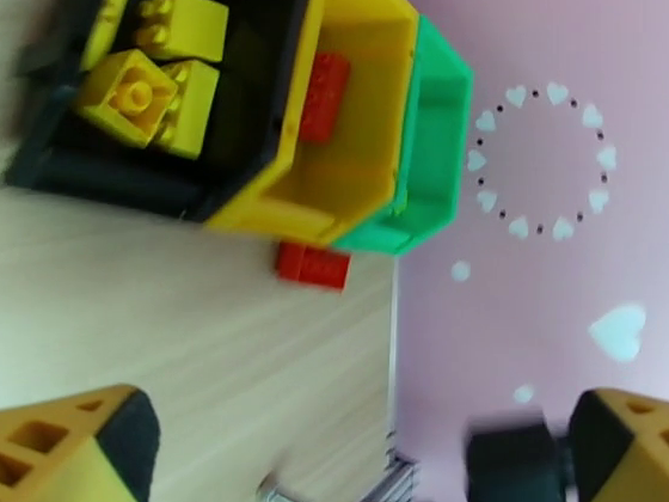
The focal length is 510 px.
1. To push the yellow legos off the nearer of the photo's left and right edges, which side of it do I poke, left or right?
Right.
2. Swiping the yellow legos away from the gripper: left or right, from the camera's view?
Left.
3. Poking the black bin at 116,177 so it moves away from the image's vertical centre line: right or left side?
Right.
